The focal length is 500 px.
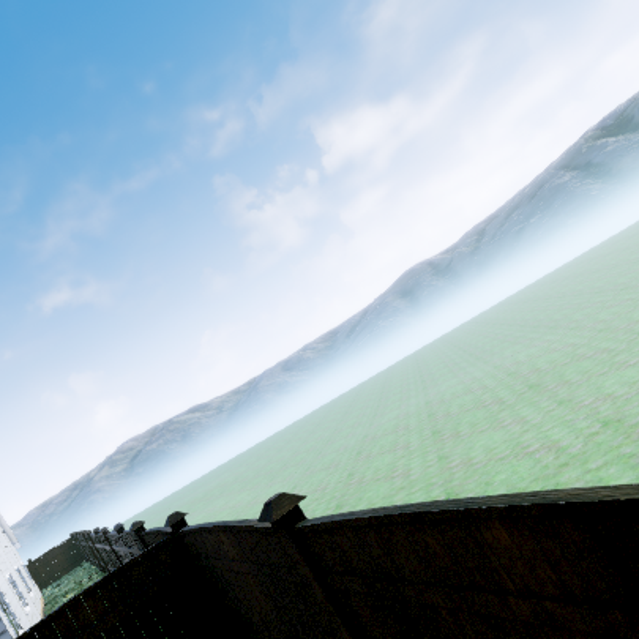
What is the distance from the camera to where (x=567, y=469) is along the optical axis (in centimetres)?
726

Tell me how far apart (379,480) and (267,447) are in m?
29.8

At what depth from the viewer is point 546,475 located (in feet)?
24.3

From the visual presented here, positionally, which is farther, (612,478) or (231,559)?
(612,478)

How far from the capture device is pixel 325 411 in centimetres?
4176

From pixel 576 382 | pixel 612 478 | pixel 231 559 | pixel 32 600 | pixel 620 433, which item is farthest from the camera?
pixel 32 600

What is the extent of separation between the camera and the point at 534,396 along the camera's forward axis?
12.2 m

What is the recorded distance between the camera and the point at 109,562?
56.0 ft

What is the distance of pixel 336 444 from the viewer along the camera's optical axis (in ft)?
70.2

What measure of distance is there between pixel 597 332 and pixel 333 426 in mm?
15827

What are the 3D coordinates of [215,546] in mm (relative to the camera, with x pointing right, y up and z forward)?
(-1198, -2639, 5436)

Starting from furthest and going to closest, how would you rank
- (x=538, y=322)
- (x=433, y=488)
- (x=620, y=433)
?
(x=538, y=322) > (x=433, y=488) > (x=620, y=433)

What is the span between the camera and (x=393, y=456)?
13.3 metres

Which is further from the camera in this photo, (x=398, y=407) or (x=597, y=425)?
(x=398, y=407)

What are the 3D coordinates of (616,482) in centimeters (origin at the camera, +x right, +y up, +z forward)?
(341, -195, 625)

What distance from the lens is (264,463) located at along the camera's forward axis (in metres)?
30.3

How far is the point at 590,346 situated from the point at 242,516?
1162cm

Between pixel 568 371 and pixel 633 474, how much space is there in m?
6.99

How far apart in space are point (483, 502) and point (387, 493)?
879 cm

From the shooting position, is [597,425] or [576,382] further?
[576,382]

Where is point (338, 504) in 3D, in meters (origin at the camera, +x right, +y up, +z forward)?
(0.42, -4.38, 11.58)

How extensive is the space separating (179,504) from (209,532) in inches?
1324

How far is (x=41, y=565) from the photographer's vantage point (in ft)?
95.9
